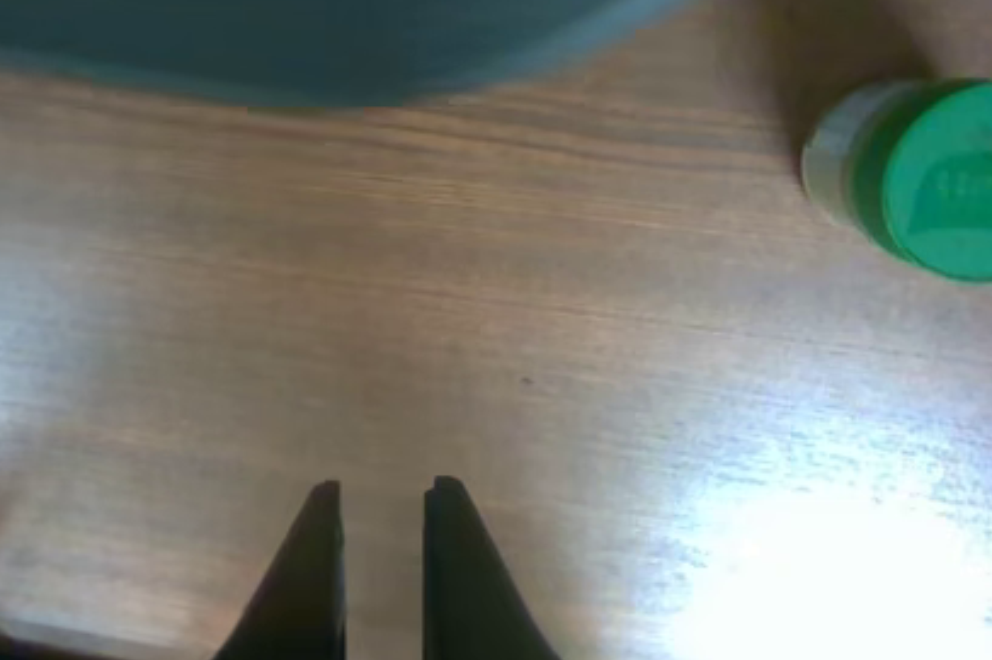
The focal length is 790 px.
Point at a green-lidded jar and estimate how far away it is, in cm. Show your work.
Pixel: (949, 163)
Edges: (954, 81), (954, 277)
Size in the image = 277 − 81 = 196 px
True size ≈ 6.5 cm
Distance = focal length × true size / size in the image = 790 × 6.5 / 196 = 26.2 cm
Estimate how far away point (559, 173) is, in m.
0.357
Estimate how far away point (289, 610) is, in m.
0.065
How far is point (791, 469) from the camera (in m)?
0.367
